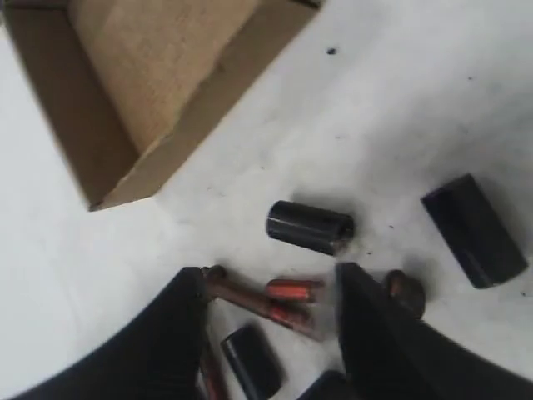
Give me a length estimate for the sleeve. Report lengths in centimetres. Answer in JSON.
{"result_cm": 3.6}
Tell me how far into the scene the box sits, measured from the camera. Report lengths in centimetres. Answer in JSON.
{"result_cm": 23.4}
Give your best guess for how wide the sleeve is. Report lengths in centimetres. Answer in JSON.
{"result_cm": 1.7}
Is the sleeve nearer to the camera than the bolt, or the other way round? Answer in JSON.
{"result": "sleeve"}
